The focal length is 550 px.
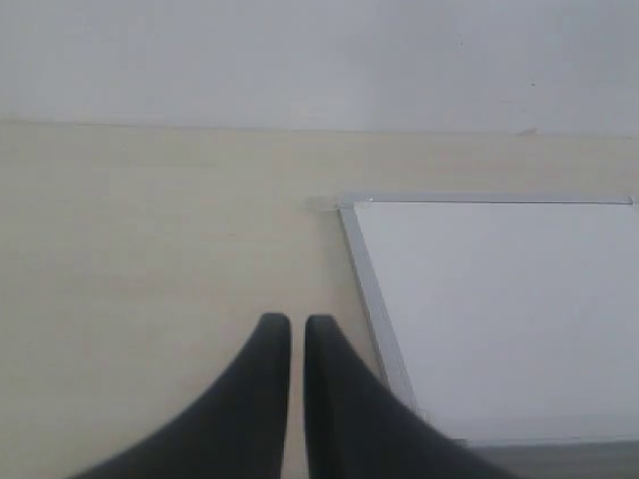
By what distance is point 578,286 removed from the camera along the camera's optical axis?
1.486 feet

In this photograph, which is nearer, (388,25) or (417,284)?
(417,284)

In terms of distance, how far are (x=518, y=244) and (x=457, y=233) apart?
0.05 m

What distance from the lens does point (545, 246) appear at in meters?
0.50

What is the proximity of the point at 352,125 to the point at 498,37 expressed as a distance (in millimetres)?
185

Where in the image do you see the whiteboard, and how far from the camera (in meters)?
(514, 312), 0.422 meters

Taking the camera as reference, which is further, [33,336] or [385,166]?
[385,166]

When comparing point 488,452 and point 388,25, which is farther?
point 388,25

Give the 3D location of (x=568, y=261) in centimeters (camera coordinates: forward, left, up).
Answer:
(48.0, -21.0, -1.8)

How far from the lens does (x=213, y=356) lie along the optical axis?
36.6cm

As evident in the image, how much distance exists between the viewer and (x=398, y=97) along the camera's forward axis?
646 mm

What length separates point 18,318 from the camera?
1.259 ft

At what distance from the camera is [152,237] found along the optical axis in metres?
0.47

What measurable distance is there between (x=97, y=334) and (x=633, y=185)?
1.768ft

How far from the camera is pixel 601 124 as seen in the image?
0.70 m

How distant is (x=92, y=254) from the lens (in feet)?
1.47

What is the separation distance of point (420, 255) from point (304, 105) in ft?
0.84

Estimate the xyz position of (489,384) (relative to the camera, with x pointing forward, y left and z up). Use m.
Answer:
(0.363, -0.108, -0.093)
